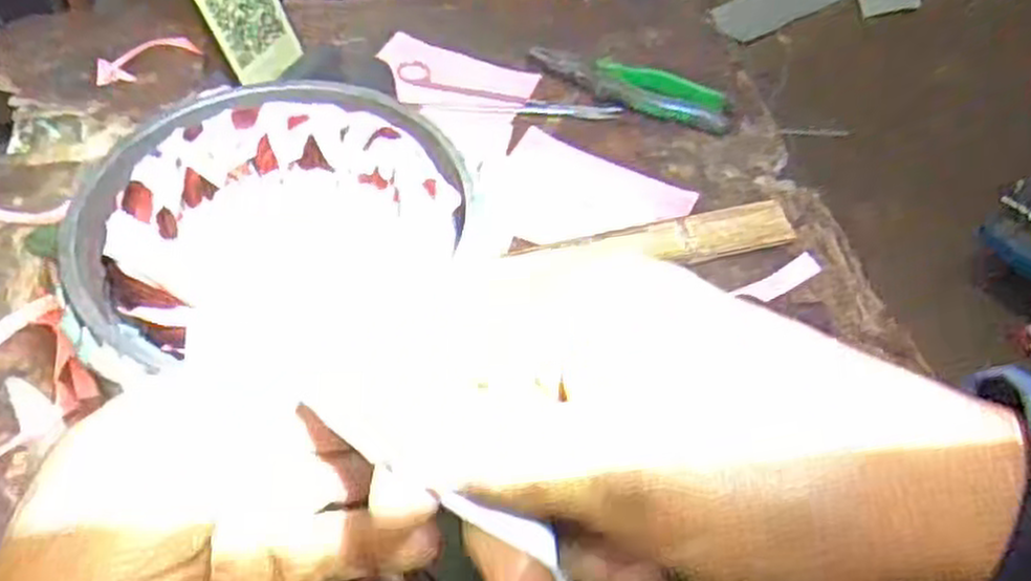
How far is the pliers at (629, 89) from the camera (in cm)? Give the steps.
Edges: (527, 54), (729, 115)
True span parallel to the image plane ≈ 19.2 cm
Span in the image = √((729 − 527)² + (115 − 54)²) = 211 px
Focal length ≈ 820 px
Depth = focal length × true span ÷ span in the image = 820 × 19.2 ÷ 211 = 74.6 cm
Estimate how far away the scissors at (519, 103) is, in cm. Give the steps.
Edges: (395, 69), (614, 118)
True span parallel to the image plane ≈ 20.3 cm
Span in the image = √((614 − 395)² + (118 − 69)²) = 224 px
Depth = focal length × true span ÷ span in the image = 820 × 20.3 ÷ 224 = 74.3 cm
